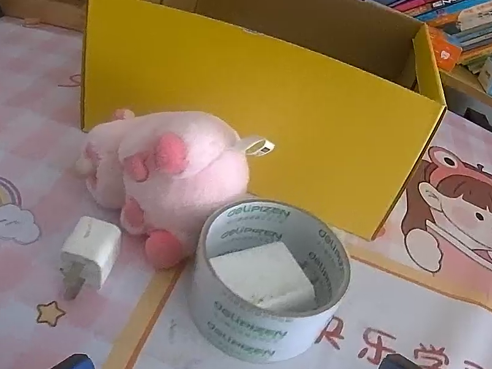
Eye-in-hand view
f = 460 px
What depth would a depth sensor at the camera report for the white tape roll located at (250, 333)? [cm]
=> 22.1
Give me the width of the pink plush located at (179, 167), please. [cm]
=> 7.8
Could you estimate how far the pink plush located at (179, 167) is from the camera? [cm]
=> 22.9
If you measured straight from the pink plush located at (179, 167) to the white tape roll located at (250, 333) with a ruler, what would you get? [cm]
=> 9.0
